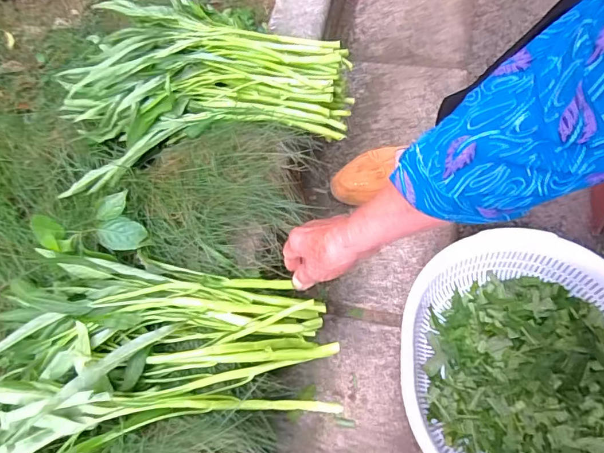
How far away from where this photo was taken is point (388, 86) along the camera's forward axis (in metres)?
0.84

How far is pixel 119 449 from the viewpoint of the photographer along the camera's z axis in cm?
45.7

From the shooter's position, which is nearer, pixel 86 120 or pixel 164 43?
pixel 164 43

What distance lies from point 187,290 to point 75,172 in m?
0.30

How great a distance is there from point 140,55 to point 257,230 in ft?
1.01

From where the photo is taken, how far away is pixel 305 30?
0.77 metres

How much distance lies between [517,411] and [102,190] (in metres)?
0.62

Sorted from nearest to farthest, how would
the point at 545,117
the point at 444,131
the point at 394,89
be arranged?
the point at 545,117, the point at 444,131, the point at 394,89

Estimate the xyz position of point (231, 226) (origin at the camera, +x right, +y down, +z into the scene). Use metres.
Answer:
(-0.089, 0.000, 0.581)

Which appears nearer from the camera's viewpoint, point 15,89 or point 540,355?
point 540,355

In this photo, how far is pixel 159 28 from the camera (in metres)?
0.63

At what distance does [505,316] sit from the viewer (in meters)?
0.60

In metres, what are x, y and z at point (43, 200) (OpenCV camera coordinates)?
(-0.382, -0.038, 0.685)

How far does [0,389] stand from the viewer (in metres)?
0.49

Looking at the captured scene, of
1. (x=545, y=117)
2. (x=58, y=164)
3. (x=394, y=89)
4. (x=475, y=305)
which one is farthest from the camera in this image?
(x=394, y=89)

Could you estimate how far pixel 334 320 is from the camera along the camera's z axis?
2.147 feet

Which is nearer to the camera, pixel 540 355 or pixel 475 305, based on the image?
pixel 540 355

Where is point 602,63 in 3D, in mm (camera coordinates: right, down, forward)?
(147, -80, 219)

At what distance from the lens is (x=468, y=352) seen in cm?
59.1

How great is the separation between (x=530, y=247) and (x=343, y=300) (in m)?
0.26

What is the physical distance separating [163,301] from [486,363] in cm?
40.1

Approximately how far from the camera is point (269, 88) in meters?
0.62

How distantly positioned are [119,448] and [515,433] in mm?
436
